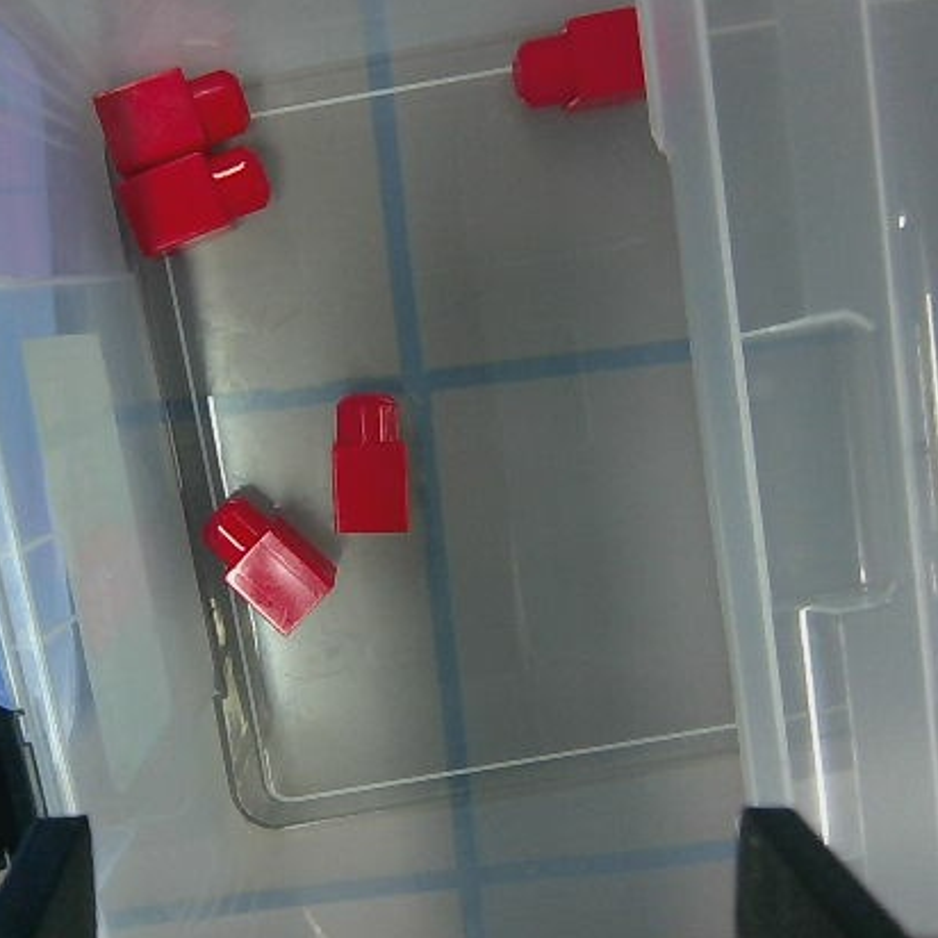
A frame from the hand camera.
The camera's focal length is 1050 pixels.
1. What's the distance between the gripper's fingertips and the blocks at column 367, row 463? Reply in plain English.
11.0 inches, roughly.
